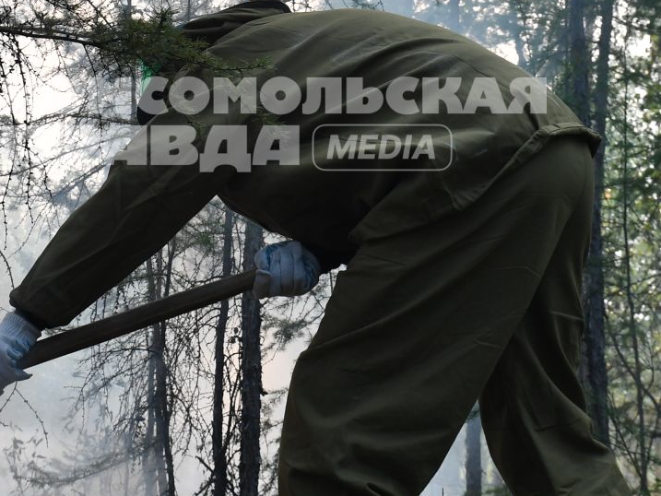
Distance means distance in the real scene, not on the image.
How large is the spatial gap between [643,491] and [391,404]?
7.13 ft

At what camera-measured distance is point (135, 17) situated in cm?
282

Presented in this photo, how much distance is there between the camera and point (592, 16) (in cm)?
956

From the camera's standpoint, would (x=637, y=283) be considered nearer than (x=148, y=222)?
No

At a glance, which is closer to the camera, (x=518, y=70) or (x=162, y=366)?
(x=518, y=70)

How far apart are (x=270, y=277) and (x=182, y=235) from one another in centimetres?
477

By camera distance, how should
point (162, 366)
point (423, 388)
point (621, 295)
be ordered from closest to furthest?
point (423, 388), point (162, 366), point (621, 295)

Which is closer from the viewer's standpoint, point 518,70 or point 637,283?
point 518,70

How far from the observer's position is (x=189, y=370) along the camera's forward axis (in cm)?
781

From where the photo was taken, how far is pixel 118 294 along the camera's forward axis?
24.8ft

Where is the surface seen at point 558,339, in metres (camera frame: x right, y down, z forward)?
(0.60, 0.23, 2.62)

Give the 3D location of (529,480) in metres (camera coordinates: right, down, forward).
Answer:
(0.50, 0.60, 2.57)

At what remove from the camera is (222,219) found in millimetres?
7859

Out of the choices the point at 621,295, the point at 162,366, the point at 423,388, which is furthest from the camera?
the point at 621,295

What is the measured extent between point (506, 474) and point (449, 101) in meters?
1.01

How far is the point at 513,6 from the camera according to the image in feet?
28.3

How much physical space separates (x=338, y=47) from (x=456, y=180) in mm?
540

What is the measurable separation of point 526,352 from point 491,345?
9.1 inches

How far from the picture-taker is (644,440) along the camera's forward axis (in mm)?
9538

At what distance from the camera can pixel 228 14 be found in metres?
2.87

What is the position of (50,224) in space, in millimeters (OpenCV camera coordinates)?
(-3157, -254, 9777)

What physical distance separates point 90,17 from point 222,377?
172 inches

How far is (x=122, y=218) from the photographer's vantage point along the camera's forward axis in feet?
7.73
